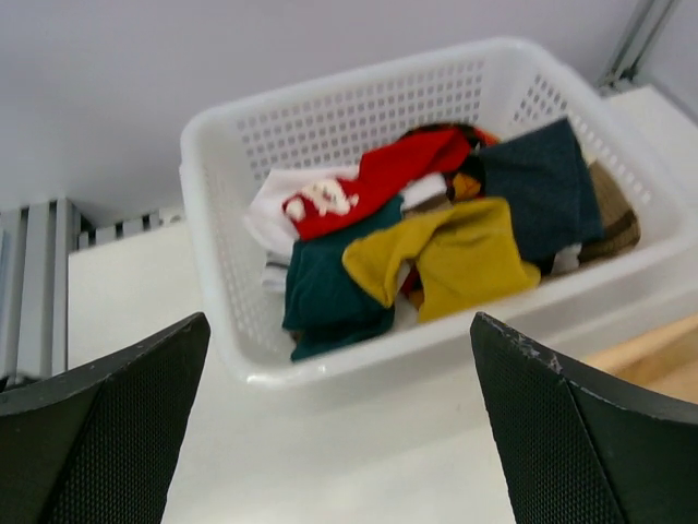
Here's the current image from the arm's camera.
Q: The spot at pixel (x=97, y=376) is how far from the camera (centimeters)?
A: 9.1
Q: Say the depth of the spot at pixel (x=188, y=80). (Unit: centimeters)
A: 41.2
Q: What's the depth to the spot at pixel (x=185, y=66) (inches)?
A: 15.8
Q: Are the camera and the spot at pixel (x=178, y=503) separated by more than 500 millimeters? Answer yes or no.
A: No
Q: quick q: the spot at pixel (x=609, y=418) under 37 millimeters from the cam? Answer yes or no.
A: No
